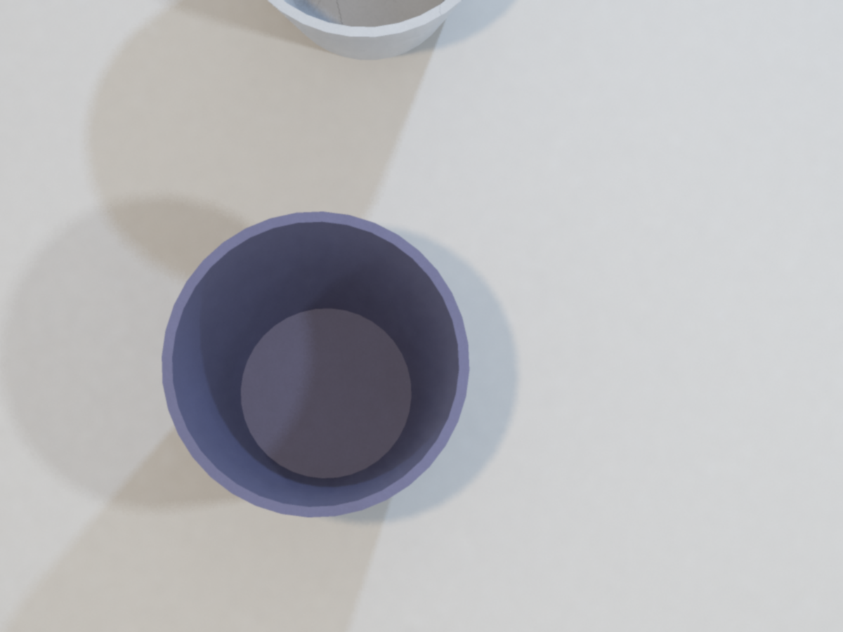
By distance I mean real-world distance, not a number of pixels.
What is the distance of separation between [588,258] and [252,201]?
11.3 cm

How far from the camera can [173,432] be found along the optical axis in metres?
0.736

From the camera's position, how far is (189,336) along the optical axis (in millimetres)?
658

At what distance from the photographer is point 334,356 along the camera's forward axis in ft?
2.412

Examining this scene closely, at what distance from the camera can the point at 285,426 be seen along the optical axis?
0.732 meters

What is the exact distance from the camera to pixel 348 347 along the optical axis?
0.736m

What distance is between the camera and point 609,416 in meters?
0.738

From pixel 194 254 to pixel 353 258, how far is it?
0.085 m

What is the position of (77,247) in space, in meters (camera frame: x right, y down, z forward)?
(-0.113, -0.023, 0.743)

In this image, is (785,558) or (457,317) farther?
(785,558)

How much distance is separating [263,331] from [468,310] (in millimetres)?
68

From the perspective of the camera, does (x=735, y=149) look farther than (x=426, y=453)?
Yes

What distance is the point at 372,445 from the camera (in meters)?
0.732

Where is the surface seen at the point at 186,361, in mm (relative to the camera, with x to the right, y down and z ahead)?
(-69, 13, 659)

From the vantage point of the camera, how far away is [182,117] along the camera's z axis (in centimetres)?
74.9

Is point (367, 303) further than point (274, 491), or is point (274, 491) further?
point (367, 303)

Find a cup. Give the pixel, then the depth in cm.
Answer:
[315,364], 73.5 cm

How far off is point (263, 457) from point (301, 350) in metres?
0.039
